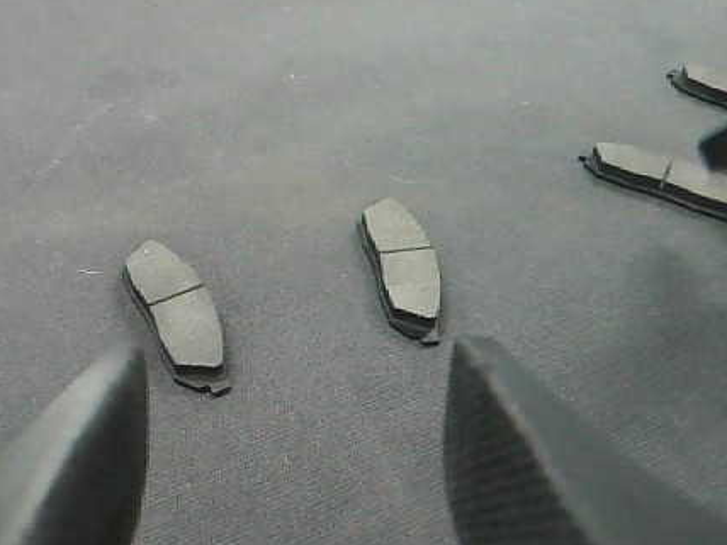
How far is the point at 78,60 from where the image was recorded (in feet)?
2.084

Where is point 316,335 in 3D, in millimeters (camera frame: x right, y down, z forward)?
(-25, 33, 449)

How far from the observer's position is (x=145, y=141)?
56.2 cm

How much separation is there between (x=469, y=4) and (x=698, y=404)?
44.8 cm

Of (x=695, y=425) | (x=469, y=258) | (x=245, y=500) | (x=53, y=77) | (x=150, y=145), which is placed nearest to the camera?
(x=245, y=500)

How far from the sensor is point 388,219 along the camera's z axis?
19.84 inches

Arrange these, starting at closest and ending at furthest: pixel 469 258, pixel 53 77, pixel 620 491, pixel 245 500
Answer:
1. pixel 620 491
2. pixel 245 500
3. pixel 469 258
4. pixel 53 77

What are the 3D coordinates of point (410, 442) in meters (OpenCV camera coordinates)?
(0.021, 0.079, 0.408)

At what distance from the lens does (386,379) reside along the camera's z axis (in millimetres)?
433

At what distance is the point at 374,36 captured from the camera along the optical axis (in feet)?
2.285

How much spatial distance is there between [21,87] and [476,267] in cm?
36.4

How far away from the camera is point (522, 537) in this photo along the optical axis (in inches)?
3.67

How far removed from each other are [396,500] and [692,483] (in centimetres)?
13.5

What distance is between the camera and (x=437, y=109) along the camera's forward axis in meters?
0.620

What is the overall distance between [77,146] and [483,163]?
27.7cm

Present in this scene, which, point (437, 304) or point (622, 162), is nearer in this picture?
point (437, 304)

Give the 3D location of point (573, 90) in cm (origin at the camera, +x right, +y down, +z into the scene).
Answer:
(16.2, -14.1, 65.2)

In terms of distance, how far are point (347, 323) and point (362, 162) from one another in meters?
0.148

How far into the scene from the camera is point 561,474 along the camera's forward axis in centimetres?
8.9

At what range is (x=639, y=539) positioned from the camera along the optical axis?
0.078 meters

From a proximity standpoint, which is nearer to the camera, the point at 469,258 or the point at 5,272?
the point at 5,272

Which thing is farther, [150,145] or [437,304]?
[150,145]

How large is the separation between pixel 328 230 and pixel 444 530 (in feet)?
0.647
